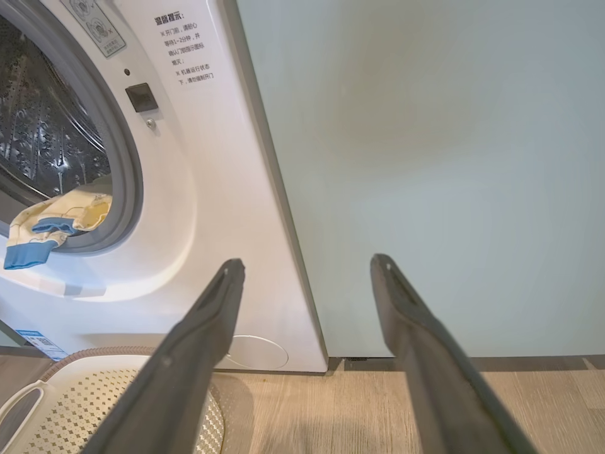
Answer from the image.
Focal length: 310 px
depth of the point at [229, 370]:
57.4 cm
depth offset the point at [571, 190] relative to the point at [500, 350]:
-15.9 cm
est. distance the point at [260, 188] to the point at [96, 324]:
42.1 cm
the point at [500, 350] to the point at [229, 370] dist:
45.1 cm
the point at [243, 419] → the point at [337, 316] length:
26.6 cm
